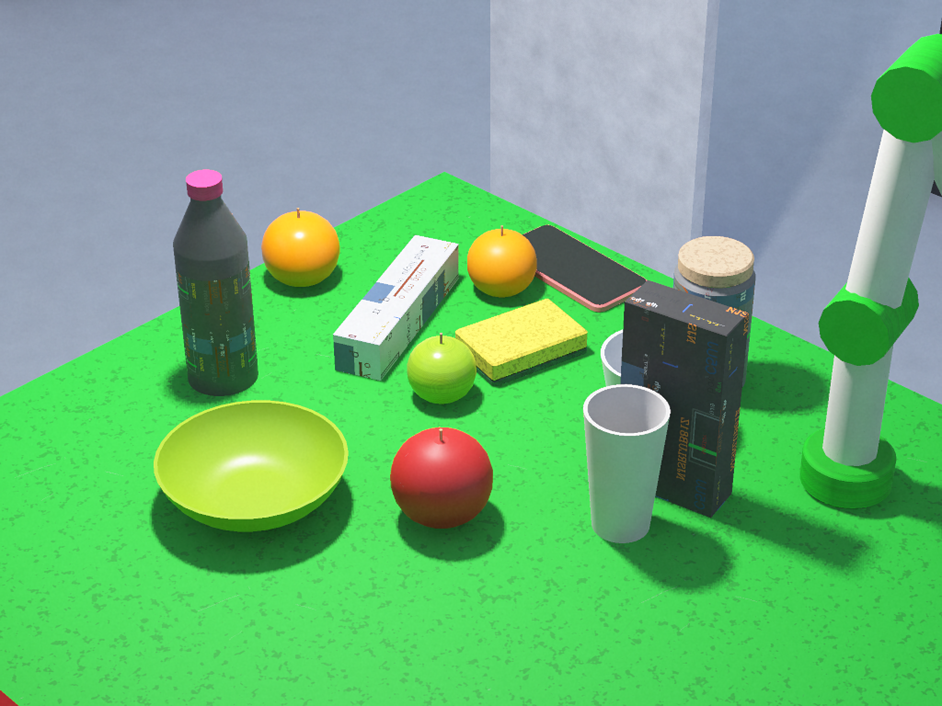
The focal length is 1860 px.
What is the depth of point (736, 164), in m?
3.88
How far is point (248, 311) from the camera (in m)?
1.62
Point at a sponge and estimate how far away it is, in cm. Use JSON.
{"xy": [522, 341], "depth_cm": 167.1}
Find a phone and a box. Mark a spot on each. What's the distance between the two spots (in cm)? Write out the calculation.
Phone: pixel (580, 270), depth ≈ 180.1 cm
Box: pixel (396, 308), depth ≈ 168.9 cm
Gap in the image plane ≈ 17.9 cm
Depth gap = 180.1 − 168.9 = 11.2 cm
Straight-line distance = √(gap in the image plane² + depth gap²) = √(17.9² + 11.2²) = 21.1 cm
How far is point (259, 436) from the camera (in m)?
1.57
